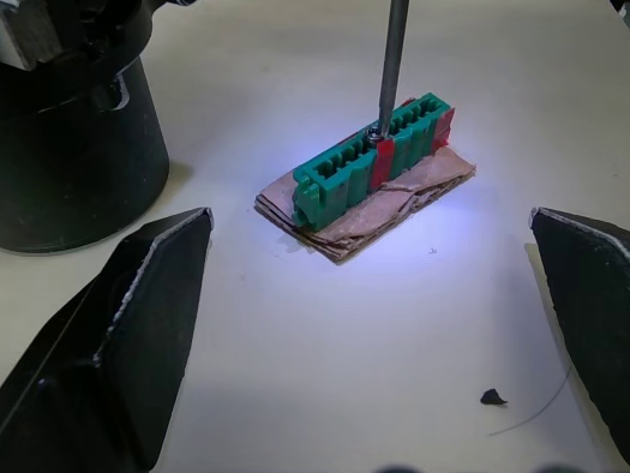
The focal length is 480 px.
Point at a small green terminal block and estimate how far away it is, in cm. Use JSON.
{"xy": [351, 171], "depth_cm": 10.3}
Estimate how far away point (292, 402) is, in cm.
8.4
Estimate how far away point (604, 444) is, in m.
0.080
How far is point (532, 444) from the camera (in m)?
0.081
